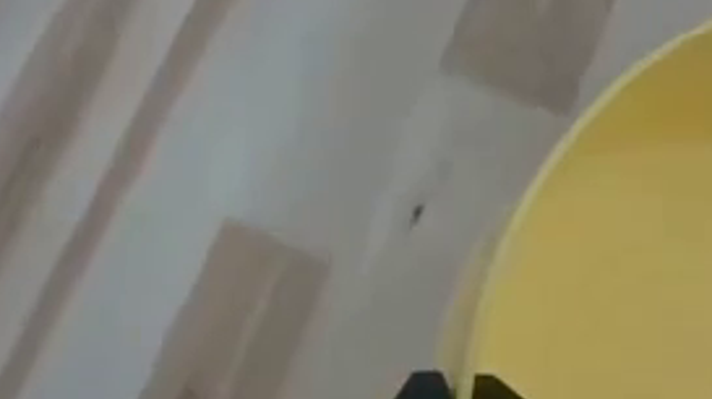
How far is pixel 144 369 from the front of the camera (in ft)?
0.846

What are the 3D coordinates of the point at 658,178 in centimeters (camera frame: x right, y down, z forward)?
(5.1, -0.3, 14.3)

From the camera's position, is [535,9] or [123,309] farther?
[535,9]

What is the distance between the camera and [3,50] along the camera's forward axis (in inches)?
11.71

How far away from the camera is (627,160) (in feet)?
0.462

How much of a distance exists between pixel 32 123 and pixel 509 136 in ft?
0.520

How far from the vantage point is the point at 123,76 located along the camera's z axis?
0.958 ft

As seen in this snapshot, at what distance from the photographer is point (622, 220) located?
0.142 metres

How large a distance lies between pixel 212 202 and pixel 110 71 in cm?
6.0

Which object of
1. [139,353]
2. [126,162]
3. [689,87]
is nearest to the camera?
[689,87]

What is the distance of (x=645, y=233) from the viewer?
143 mm

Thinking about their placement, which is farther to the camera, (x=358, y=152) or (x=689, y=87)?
(x=358, y=152)

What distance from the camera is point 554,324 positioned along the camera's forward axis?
0.453 feet

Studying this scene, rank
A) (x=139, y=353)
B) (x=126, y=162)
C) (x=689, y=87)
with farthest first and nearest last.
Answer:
(x=126, y=162)
(x=139, y=353)
(x=689, y=87)

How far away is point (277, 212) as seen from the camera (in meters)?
0.273

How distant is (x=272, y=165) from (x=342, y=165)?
2.3 centimetres

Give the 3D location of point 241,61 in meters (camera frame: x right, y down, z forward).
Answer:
(-0.039, -0.046, 0.292)

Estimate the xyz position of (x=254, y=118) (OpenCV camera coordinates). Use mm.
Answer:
(-34, -26, 285)

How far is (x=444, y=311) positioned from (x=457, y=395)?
0.164 m

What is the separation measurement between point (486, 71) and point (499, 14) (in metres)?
0.022

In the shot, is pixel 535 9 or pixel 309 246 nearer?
pixel 309 246

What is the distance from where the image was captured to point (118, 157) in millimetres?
282
